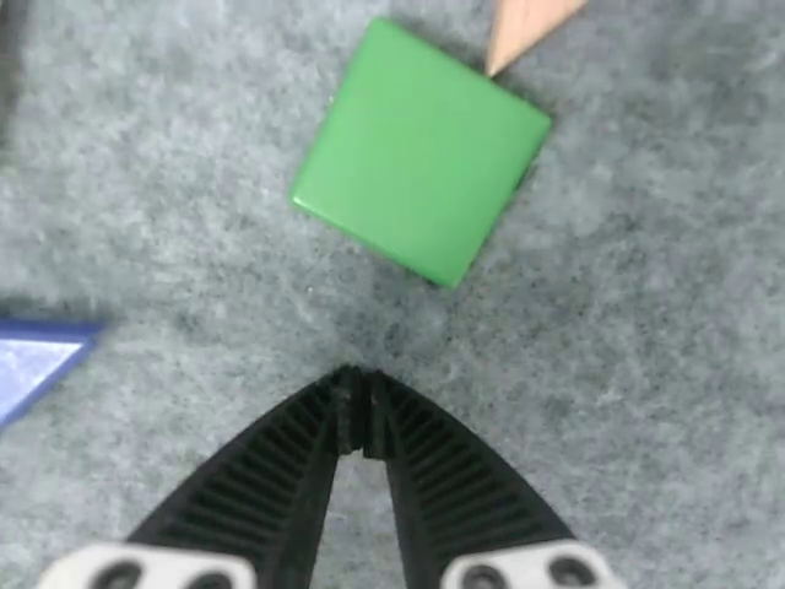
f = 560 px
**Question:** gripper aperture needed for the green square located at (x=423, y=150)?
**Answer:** Just about 0.034 metres.

